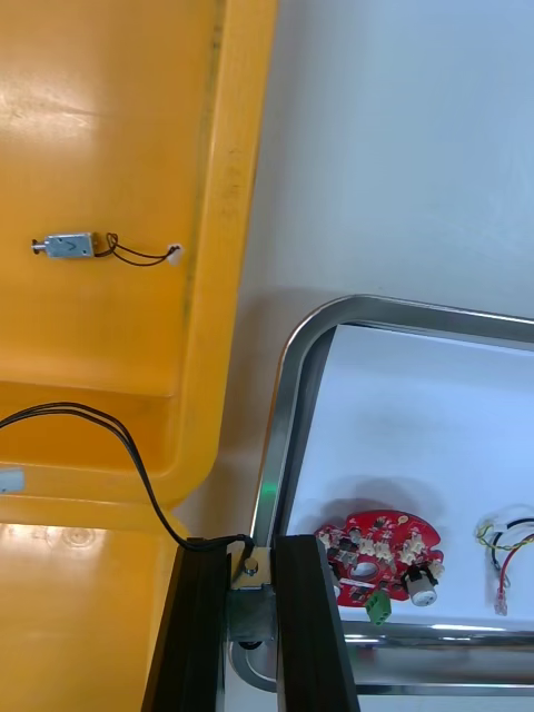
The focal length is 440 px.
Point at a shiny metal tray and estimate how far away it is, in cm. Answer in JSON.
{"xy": [392, 659], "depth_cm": 29.4}
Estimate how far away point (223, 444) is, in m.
0.252
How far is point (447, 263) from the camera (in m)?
0.233
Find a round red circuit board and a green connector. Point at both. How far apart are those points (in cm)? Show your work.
Round red circuit board: at (366, 554), depth ≈ 27.0 cm
Green connector: at (378, 606), depth ≈ 27.9 cm
Difference in the image plane ≈ 4.0 cm
Depth difference = 27.9 − 27.0 = 0.9 cm
Straight-line distance = √(difference in the image plane² + depth difference²) = √(4.0² + 0.9²) = 4.1 cm
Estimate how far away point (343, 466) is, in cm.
26.1
